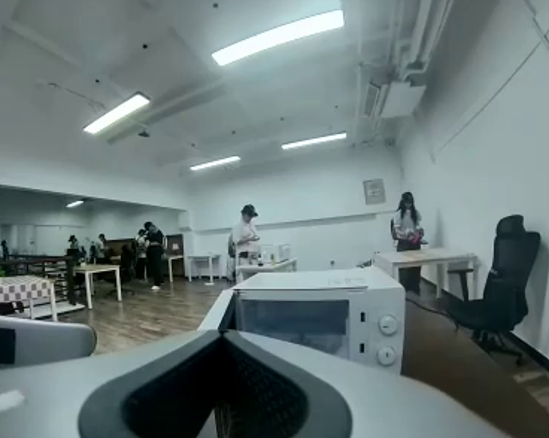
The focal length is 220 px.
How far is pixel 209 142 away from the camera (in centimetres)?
490.4

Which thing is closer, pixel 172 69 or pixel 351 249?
pixel 172 69

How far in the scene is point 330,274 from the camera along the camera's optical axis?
0.703 meters

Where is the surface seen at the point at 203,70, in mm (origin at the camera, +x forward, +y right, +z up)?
(2821, -942, 2174)

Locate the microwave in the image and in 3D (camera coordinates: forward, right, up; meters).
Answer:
(328,316), at (0.603, 0.157, -0.268)

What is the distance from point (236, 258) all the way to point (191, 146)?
292.4 centimetres

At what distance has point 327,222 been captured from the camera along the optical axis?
535.1cm

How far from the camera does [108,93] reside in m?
2.698

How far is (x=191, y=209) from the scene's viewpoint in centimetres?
617.2

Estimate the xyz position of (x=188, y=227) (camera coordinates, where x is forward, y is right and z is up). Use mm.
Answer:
(5901, -2357, -223)

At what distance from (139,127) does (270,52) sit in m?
2.753

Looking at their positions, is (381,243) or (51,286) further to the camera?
(381,243)

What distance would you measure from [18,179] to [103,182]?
1667 mm

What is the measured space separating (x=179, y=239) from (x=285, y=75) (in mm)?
4590

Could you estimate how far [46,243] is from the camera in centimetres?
405.6

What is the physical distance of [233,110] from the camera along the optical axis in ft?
12.591

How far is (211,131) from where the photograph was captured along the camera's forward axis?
14.687 ft
